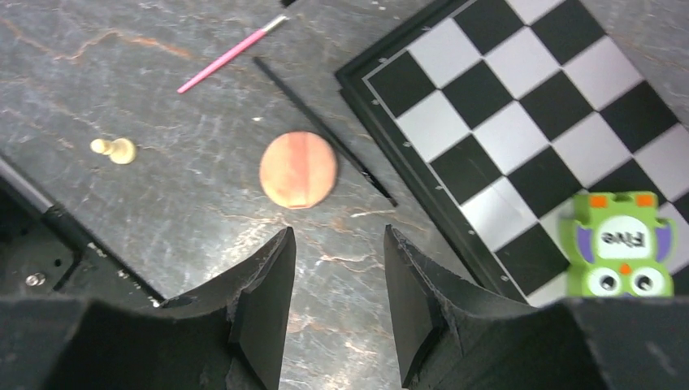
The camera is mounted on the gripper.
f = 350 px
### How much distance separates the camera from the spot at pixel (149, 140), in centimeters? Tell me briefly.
Relative to the camera, the spot at pixel (149, 140) sits at a depth of 29.1cm.

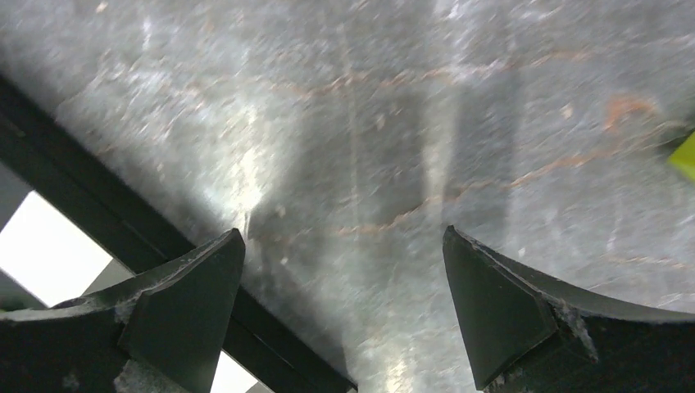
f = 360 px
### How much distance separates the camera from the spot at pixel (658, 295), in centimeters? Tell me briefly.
Relative to the camera, the spot at pixel (658, 295) sits at a depth of 15.3cm.

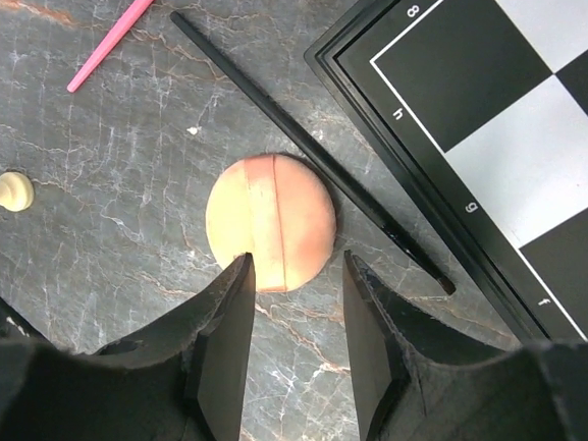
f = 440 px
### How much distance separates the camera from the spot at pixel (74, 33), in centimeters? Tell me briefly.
Relative to the camera, the spot at pixel (74, 33) sits at a depth of 20.9cm.

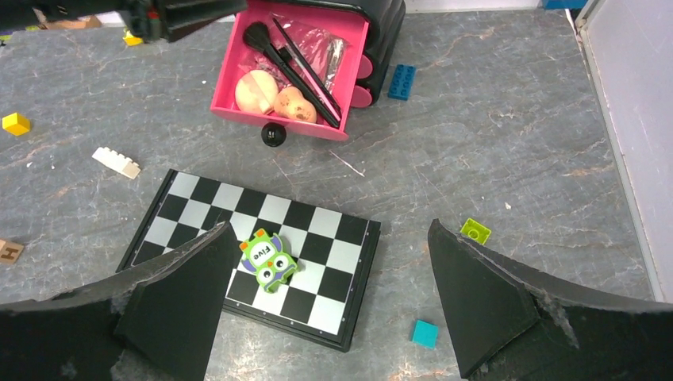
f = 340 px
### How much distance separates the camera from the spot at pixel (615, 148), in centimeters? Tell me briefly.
Relative to the camera, the spot at pixel (615, 148) sits at a depth of 48.2cm.

